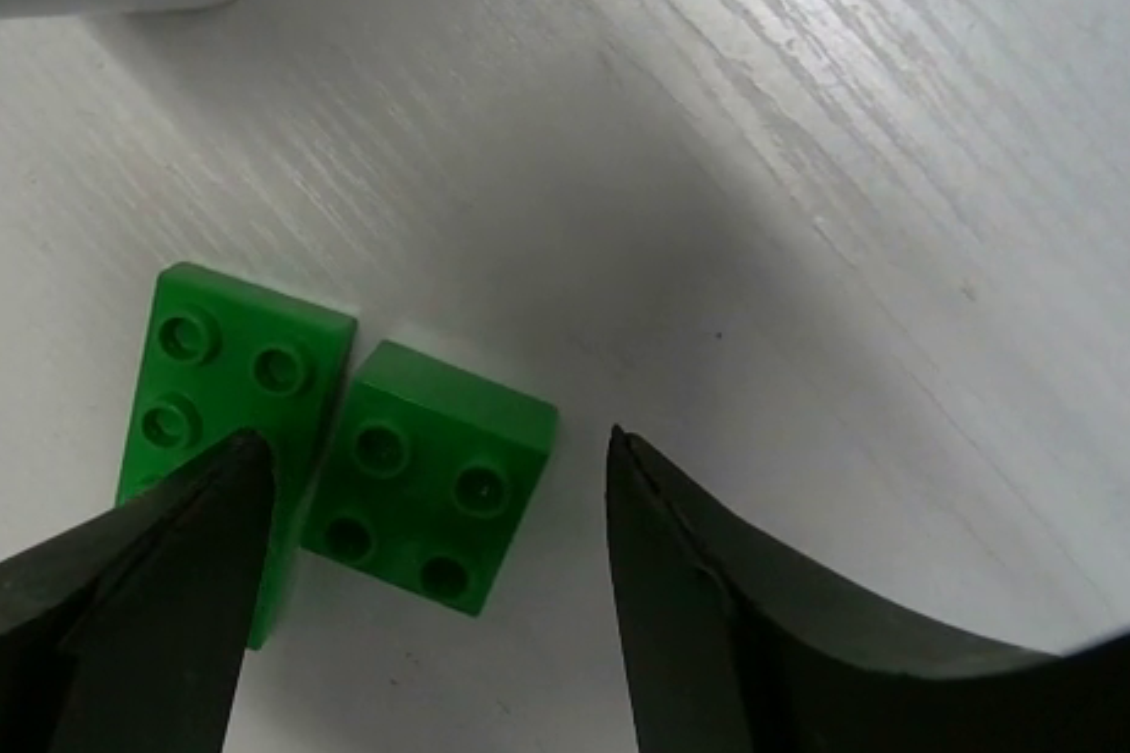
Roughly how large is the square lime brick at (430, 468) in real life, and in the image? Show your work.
Real size ≈ 3.5 cm
Endpoints: (385, 581), (469, 372)
Size in pixels = √((469 - 385)² + (581 - 372)²) = 225 px
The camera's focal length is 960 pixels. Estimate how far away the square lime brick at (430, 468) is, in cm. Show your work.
Depth = focal length · real size / size in pixels = 960 · 3.5 / 225 = 14.9 cm
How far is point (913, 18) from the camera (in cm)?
13.5
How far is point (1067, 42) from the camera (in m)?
0.133
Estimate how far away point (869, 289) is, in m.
0.147
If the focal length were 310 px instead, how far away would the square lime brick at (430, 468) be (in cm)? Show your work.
Depth = focal length · real size / size in pixels = 310 · 3.5 / 225 = 4.8 cm
